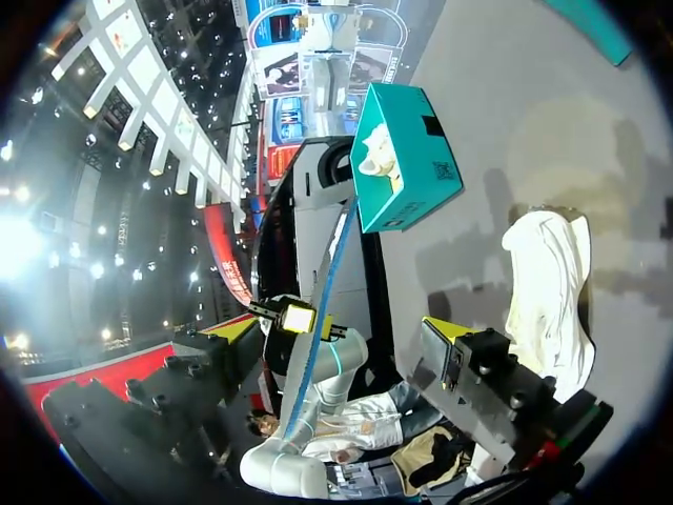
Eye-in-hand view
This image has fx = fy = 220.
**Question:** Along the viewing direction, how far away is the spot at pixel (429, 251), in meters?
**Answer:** 0.58

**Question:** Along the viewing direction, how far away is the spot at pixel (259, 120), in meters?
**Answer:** 6.73

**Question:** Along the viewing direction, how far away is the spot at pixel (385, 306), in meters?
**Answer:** 2.69

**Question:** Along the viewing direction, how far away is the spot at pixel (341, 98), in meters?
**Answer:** 5.12

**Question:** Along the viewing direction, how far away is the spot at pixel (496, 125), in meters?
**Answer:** 0.26

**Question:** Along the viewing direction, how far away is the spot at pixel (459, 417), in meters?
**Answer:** 0.39

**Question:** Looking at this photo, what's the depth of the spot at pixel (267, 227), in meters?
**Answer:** 2.67

